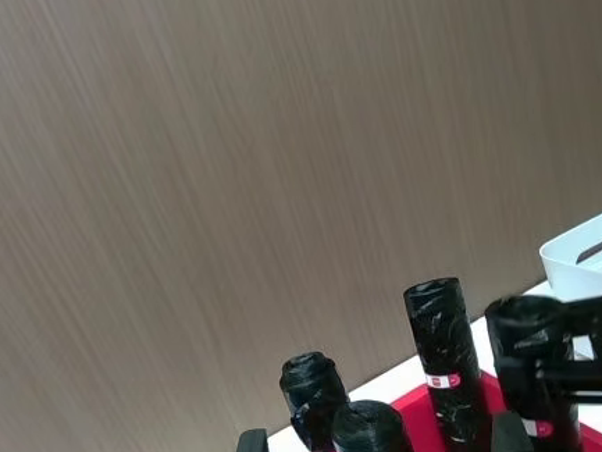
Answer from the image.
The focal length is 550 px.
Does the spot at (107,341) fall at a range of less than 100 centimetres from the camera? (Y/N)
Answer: Y.
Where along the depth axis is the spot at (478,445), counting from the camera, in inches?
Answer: 16.5 inches.
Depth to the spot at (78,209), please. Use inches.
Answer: 19.9 inches.
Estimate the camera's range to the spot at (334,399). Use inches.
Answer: 14.8 inches.
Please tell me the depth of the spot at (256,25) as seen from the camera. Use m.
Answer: 0.539 metres.
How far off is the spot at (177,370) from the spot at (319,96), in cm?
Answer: 31.1 centimetres.
